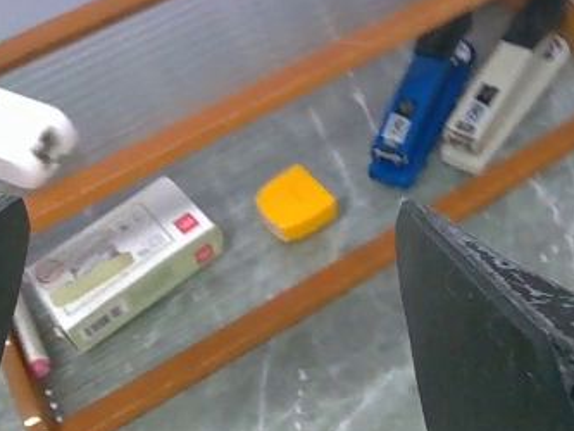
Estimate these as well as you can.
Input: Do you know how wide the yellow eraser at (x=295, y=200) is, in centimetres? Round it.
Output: ~5 centimetres
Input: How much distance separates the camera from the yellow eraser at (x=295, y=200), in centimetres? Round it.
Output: ~49 centimetres
